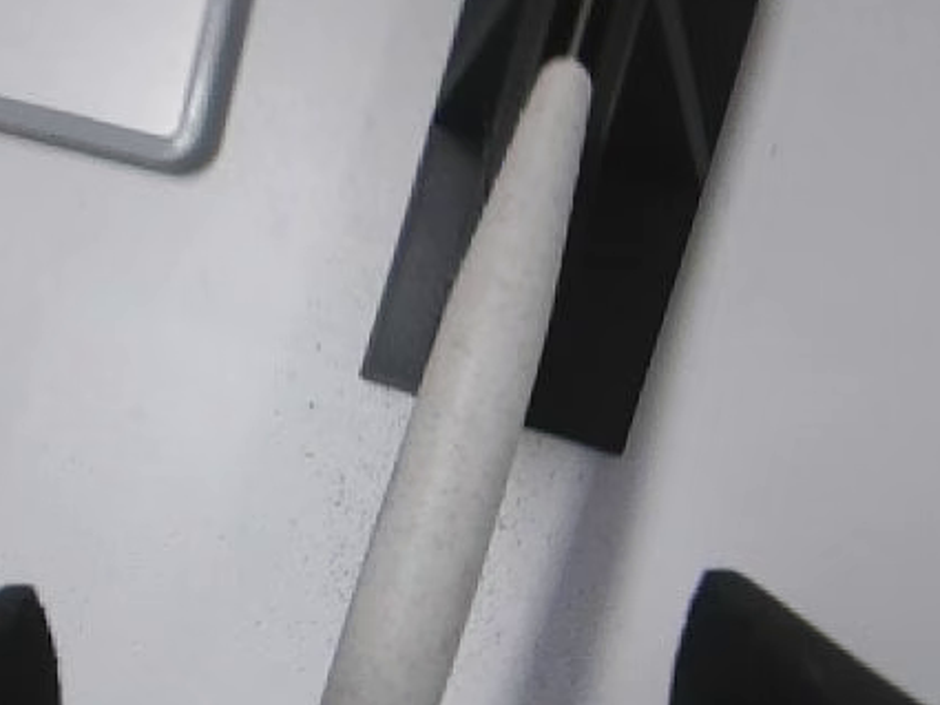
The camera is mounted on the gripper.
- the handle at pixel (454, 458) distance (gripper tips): 5.6 cm.
